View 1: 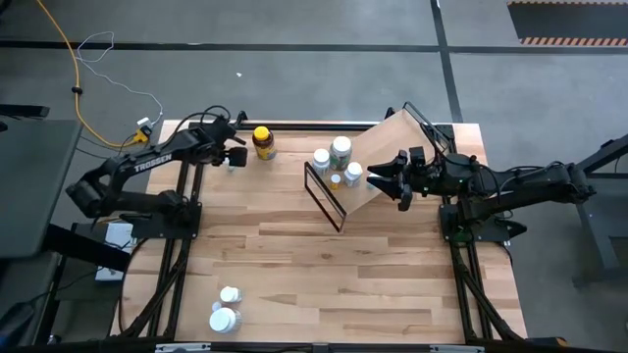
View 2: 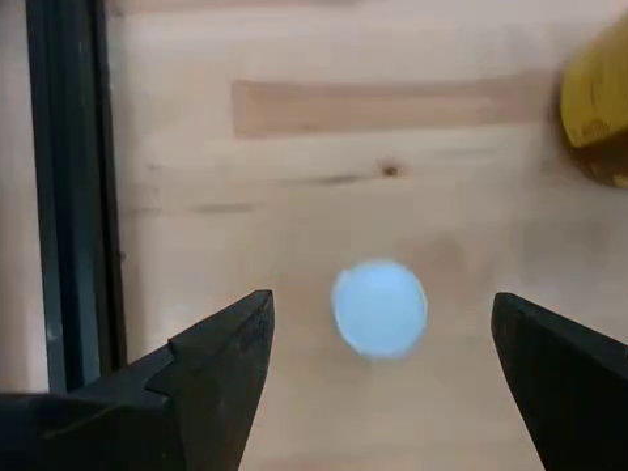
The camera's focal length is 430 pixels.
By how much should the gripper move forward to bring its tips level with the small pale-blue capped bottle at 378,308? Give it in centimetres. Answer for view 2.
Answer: 0.8 centimeters.
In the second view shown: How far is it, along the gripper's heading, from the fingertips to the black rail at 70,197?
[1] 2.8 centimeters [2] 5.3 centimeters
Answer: [2]
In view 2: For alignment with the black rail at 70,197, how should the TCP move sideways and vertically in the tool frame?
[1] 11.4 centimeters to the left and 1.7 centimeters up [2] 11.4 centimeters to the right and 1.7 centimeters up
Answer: [1]
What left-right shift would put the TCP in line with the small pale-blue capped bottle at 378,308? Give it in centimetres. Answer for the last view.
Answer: 0.3 centimeters to the left.
